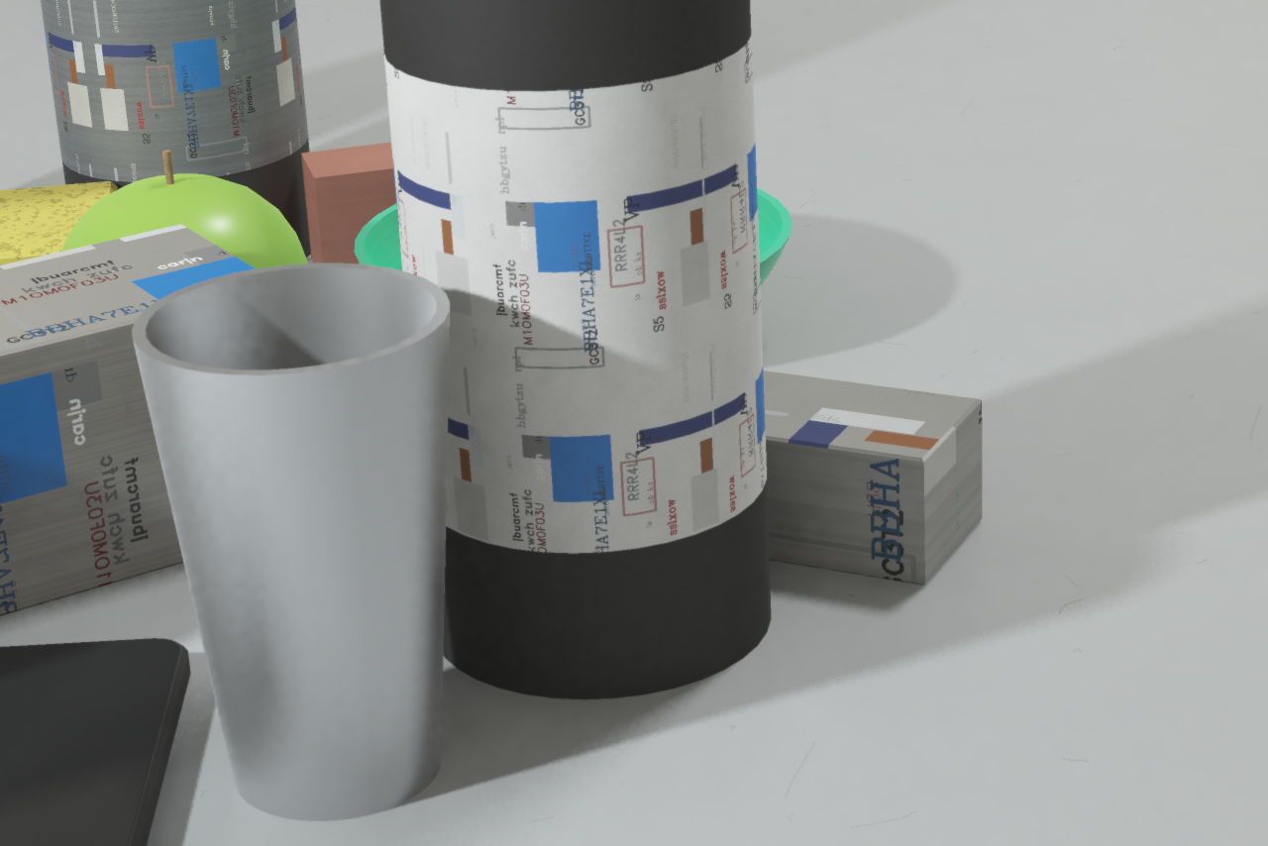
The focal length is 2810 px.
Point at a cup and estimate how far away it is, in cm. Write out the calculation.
Position in the image: (311, 521)
Endpoints: (290, 264), (290, 818)
Size in the image = 818 − 264 = 554 px
Real size ≈ 12.8 cm
Distance = focal length × real size ÷ size in the image = 2810 × 12.8 ÷ 554 = 64.9 cm
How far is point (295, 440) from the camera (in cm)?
59.9
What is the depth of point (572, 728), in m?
0.680
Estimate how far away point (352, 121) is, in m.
1.170
